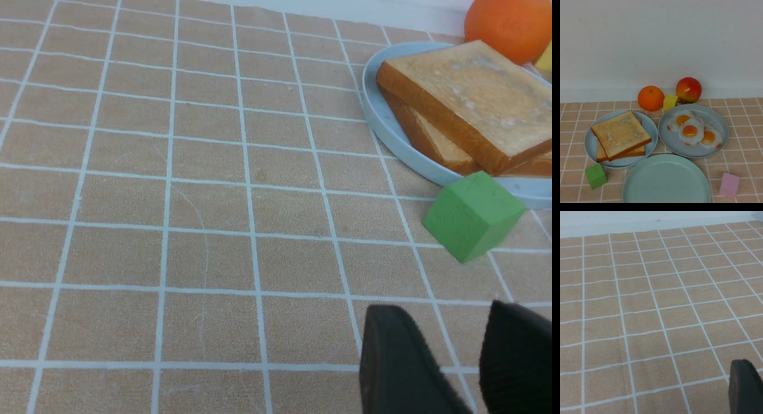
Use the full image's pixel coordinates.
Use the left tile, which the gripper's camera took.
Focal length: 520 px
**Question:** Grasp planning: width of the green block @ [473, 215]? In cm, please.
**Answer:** ~4.7 cm

